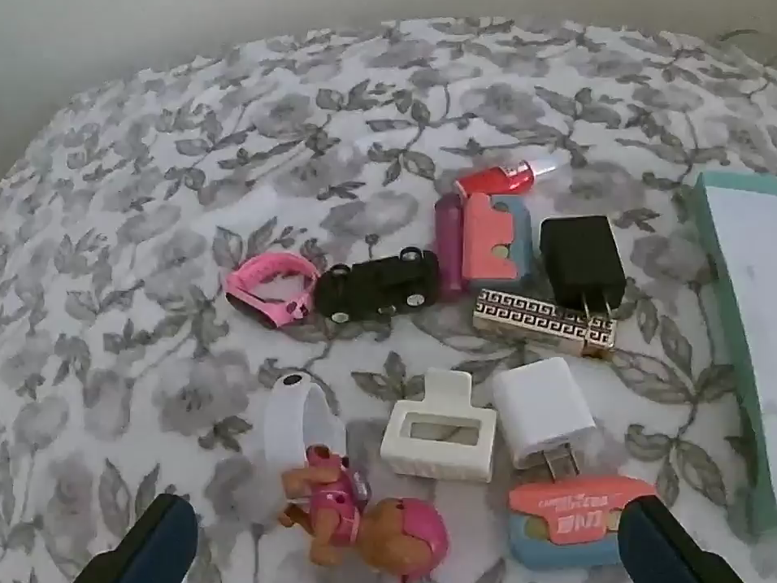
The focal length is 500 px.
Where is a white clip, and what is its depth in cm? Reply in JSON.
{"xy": [440, 437], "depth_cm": 24.5}
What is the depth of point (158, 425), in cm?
29.3
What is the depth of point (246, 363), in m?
0.305
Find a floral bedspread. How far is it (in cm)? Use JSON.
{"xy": [80, 371], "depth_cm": 32.8}
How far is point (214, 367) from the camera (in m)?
0.307
